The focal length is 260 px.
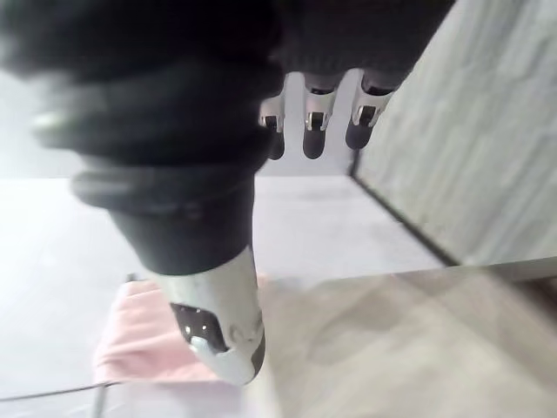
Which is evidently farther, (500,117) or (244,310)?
(500,117)

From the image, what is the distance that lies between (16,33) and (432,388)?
14.5cm

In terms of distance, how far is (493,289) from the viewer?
142 millimetres

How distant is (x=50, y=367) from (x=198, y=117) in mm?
763

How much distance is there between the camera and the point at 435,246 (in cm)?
91.1

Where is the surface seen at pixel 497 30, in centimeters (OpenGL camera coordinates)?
(56.0, 46.6, -63.8)

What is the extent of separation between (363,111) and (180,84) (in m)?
0.122

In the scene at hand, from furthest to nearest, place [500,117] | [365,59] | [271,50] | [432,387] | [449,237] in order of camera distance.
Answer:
[449,237] → [500,117] → [432,387] → [365,59] → [271,50]

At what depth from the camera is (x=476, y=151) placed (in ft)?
2.406

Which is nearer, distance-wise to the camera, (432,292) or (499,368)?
(499,368)

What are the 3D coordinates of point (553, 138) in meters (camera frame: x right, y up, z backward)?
(0.617, 0.175, -0.563)

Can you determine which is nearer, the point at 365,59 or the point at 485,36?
the point at 365,59

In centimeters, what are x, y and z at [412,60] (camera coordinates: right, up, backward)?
(4.4, 4.9, -8.2)

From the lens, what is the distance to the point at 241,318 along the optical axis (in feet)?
0.225

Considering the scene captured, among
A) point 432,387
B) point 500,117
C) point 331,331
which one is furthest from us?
point 500,117

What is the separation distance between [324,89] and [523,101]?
77.9 centimetres

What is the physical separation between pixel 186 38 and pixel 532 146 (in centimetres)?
85.1

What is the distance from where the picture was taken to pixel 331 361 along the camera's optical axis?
11.2 centimetres

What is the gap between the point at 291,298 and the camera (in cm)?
14.5

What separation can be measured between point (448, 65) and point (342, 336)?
96.9cm

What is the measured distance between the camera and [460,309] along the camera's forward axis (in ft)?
0.421

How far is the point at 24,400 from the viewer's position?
49.0cm

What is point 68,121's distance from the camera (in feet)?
0.143
